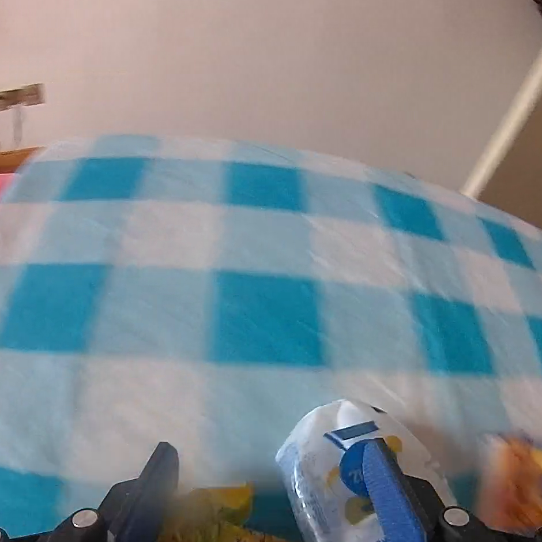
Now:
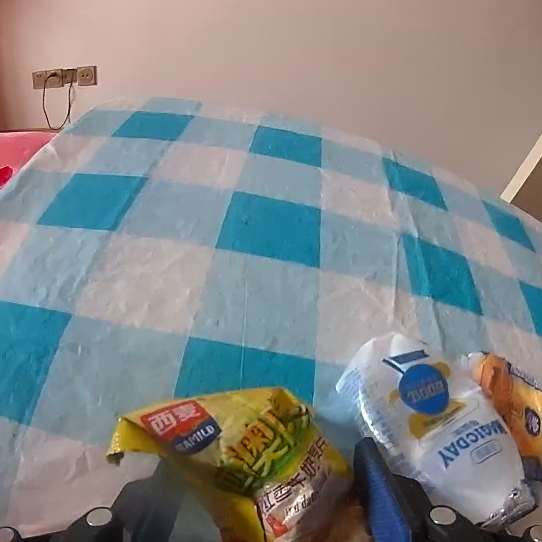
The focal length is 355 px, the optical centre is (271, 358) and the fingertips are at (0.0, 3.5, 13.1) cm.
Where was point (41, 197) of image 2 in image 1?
out of view
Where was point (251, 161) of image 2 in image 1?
[228, 218]
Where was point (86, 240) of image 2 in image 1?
[53, 371]
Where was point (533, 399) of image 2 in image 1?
out of view
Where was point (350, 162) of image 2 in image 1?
[337, 200]
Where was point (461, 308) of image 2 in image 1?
[476, 375]
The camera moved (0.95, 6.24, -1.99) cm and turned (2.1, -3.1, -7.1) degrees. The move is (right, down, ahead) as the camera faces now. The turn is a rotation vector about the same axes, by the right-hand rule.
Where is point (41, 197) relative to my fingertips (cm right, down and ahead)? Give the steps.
In image 1: out of view, so can't triangulate
Depth by eye ≈ 17.5 cm
Right of the camera ≈ -14.8 cm
Down from the camera ≈ -10.3 cm
From the fingertips = (right, down, depth) - fingertips = (-14.8, -10.3, 17.5) - (0.0, 3.5, 13.1) = (-14.8, -13.8, 4.4) cm
Between the fingers? no
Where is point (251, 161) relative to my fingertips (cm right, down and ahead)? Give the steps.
In image 1: (228, 218)
Lens distortion: too large to triangulate
Depth by eye ≈ 22.5 cm
Right of the camera ≈ -1.4 cm
Down from the camera ≈ -14.1 cm
From the fingertips = (right, down, depth) - fingertips = (-1.4, -14.1, 22.5) - (0.0, 3.5, 13.1) = (-1.4, -17.6, 9.4) cm
Between the fingers? no
